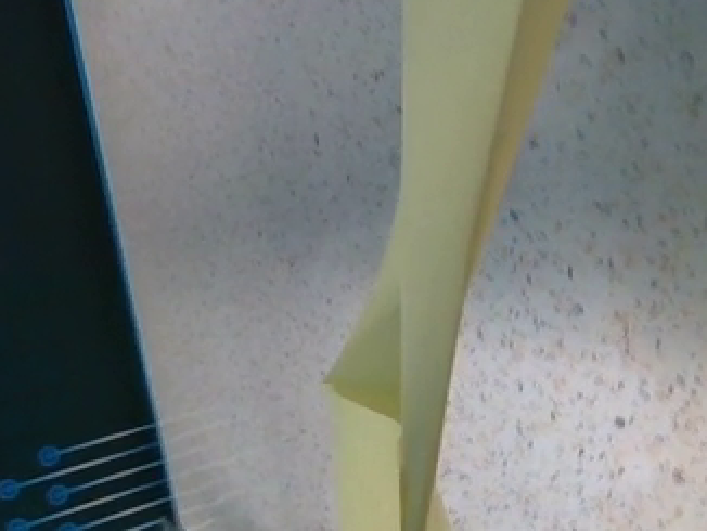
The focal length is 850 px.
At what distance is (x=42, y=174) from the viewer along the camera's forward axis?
759 millimetres

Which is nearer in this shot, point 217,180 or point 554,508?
point 554,508

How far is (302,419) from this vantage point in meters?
0.471

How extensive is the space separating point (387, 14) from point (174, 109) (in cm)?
26.4

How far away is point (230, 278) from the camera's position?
1.729 feet

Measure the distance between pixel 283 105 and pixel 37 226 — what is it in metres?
0.423

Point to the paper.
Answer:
[482,76]

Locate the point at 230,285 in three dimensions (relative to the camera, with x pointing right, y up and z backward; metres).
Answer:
(-0.075, -0.012, -0.530)

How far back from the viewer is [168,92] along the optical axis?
55.9 cm

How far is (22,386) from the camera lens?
0.757 meters

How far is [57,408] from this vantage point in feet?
2.525

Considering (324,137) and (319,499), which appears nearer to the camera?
(324,137)

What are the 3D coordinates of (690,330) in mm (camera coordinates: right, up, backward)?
(92, -18, -225)

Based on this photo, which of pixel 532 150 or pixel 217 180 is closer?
pixel 532 150

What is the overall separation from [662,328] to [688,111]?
6.1 centimetres

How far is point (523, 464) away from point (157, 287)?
17.00 inches

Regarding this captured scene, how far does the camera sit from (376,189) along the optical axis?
354 mm

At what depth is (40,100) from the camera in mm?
756
